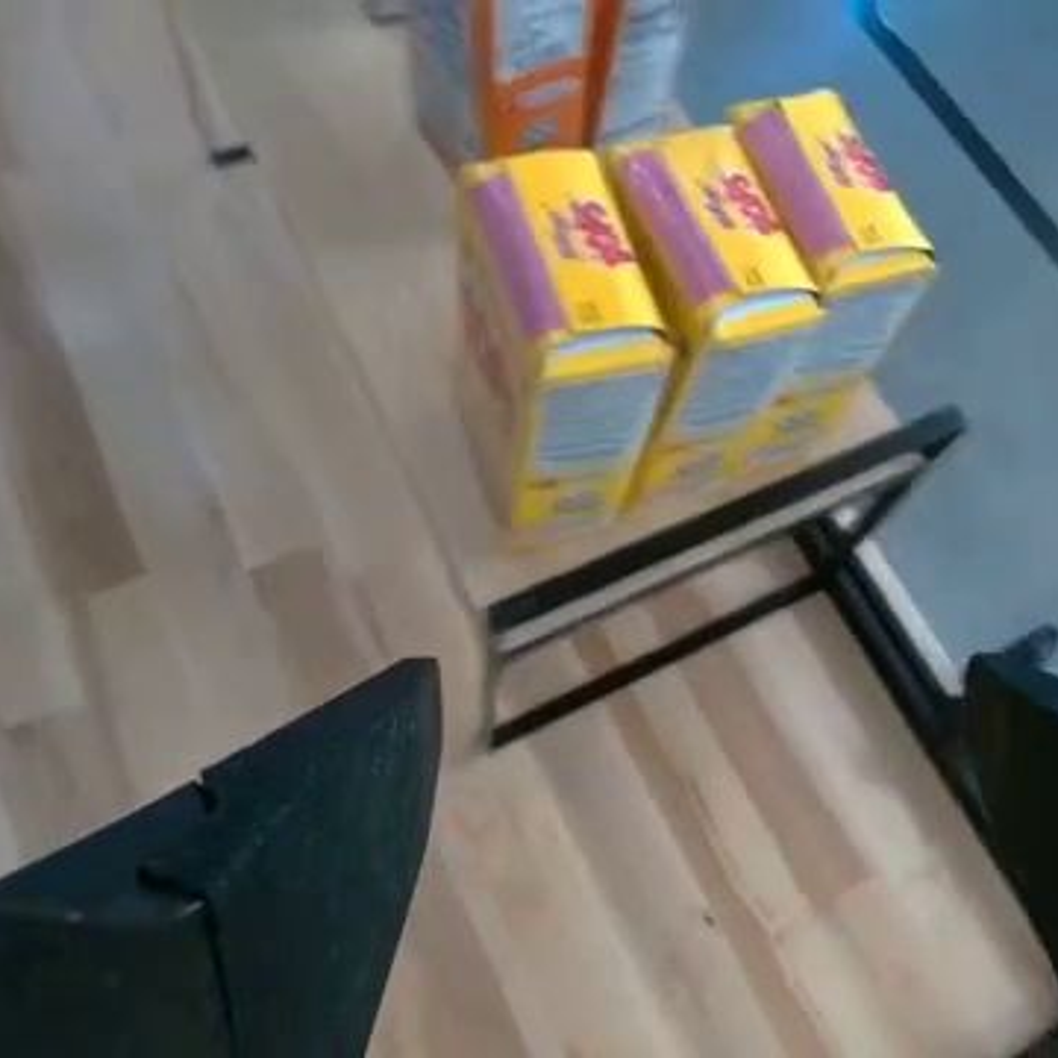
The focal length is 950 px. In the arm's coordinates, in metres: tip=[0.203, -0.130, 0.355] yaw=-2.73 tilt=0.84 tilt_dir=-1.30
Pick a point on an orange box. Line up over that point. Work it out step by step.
Orange box: at (498, 48)
Where the gripper would land: (521, 935)
Error right in the image ≈ -0.037 m
Error up in the image ≈ 0.265 m
Image right, in the arm's axes = (cos(yaw), sin(yaw)) = (cos(-2.73), sin(-2.73)) = (-0.916, -0.400)
Image up, in the arm's axes = (-sin(yaw), cos(yaw)) = (0.400, -0.916)
Move = error right × image right + error up × image up = -0.037 × (-0.916, -0.400) + 0.265 × (0.400, -0.916) = (0.140, -0.228) m
Target = tip + move = (0.203, -0.130) + (0.140, -0.228) = (0.343, -0.358) m
Distance to move = √(0.140² + (-0.228)²) = 0.268 m
Already lined up (within 0.02 m)? 0.268 ≥ 0.02, so no
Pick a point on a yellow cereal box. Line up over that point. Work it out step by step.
Yellow cereal box: at (733, 283)
Where the gripper would land: (521, 935)
Error right in the image ≈ 0.034 m
Error up in the image ≈ 0.146 m
Image right, in the arm's axes = (cos(yaw), sin(yaw)) = (cos(-2.73), sin(-2.73)) = (-0.916, -0.400)
Image up, in the arm's axes = (-sin(yaw), cos(yaw)) = (0.400, -0.916)
Move = error right × image right + error up × image up = 0.034 × (-0.916, -0.400) + 0.146 × (0.400, -0.916) = (0.027, -0.147) m
Target = tip + move = (0.203, -0.130) + (0.027, -0.147) = (0.230, -0.277) m
Distance to move = √(0.027² + (-0.147)²) = 0.149 m
Already lined up (within 0.02 m)? 0.149 ≥ 0.02, so no
